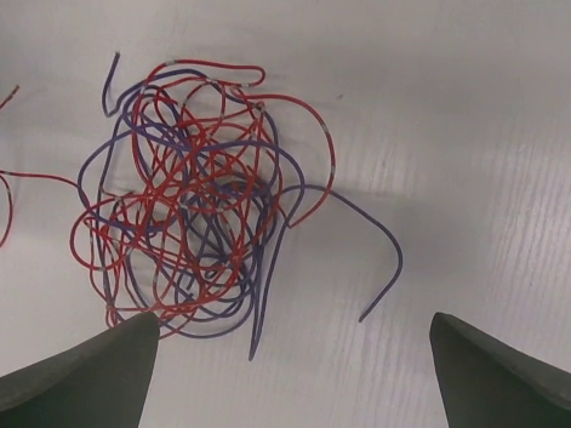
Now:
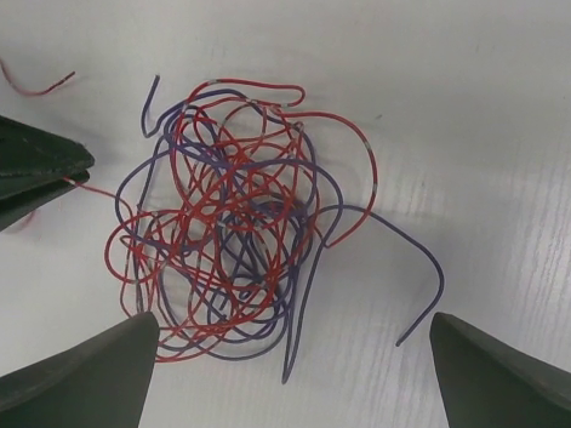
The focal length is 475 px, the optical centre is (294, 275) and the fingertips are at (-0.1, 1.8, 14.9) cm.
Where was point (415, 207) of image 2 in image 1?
[375, 187]
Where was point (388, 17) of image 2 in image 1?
out of view
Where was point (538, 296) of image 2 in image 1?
[493, 272]
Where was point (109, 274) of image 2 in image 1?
[76, 262]
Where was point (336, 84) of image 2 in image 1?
[296, 63]
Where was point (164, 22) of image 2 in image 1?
out of view
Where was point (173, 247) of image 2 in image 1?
[139, 229]
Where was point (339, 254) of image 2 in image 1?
[302, 233]
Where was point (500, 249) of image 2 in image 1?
[456, 227]
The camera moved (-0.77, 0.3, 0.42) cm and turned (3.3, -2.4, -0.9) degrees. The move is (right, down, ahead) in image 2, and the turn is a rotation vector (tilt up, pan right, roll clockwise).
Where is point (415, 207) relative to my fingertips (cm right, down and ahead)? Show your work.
In image 1: (375, 187)
Lens distortion: small
Corrected for the turn = (375, 187) rotated by (-3.3, 2.4, 0.9) degrees = (396, 216)
Shift in x = 396 − 415 = -19 px
Pixels from centre = 396 − 294 = 102 px
Depth = (focal length × move right − pixels from centre × move ahead) ÷ shift = (475 × (-0.77) − 102 × 0.42) ÷ (-19) = (-365.75 − 42.84) ÷ (-19) = -408.59 ÷ (-19) = 21.5 cm
Right of the camera = (x − centre x) × depth ÷ focal length = (415 − 294) × 21.5 ÷ 475 = 5.5 cm
Down from the camera = (y − centre y) × depth ÷ focal length = (207 − 275) × 21.5 ÷ 475 = -3.1 cm
Offset = (right, down, depth) − fingertips = (5.5, -3.1, 21.5) − (-0.1, 1.8, 14.9) = (5.6, -4.9, 6.6) cm
Between the fingers? no
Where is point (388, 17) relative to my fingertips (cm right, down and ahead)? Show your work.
In image 1: out of view, so can't triangulate
Depth by eye ≈ 20.4 cm
Right of the camera = (x − centre x) × depth ÷ focal length = (388 − 294) × 20.4 ÷ 475 = 4.0 cm
Down from the camera = (y − centre y) × depth ÷ focal length = (17 − 275) × 20.4 ÷ 475 = -11.1 cm
Offset = (right, down, depth) − fingertips = (4.0, -11.1, 20.4) − (-0.1, 1.8, 14.9) = (4.1, -12.9, 5.5) cm
Between the fingers? no
